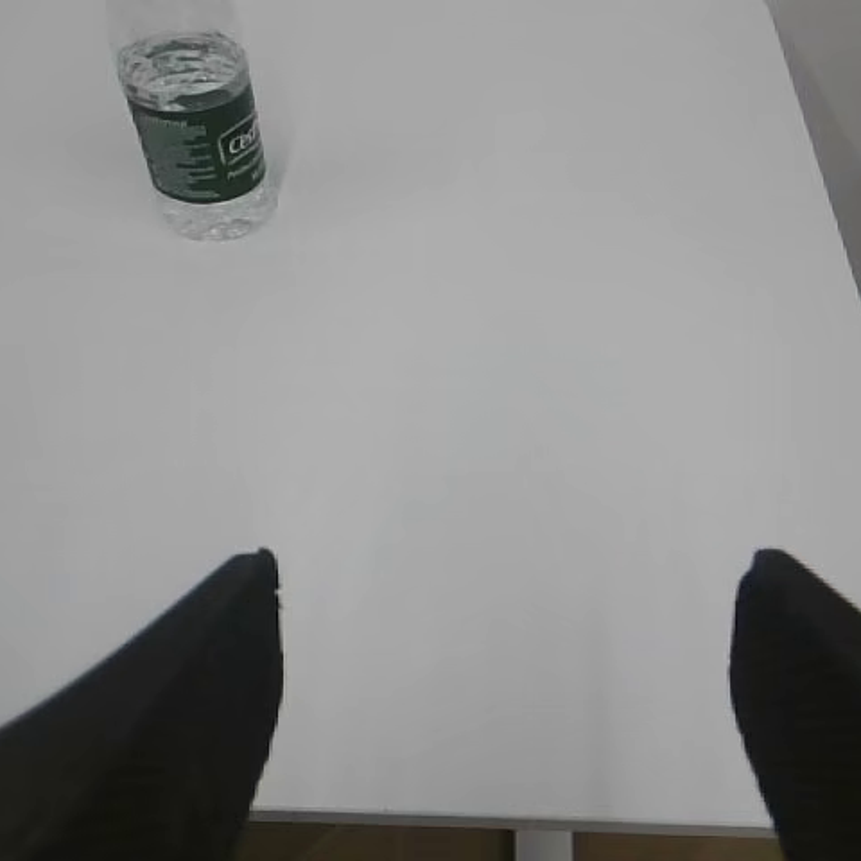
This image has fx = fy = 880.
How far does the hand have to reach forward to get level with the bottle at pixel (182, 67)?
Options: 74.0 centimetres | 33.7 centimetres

33.7 centimetres

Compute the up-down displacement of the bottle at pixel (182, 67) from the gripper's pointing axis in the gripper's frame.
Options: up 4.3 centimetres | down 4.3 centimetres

up 4.3 centimetres

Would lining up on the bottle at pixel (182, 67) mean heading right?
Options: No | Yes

No

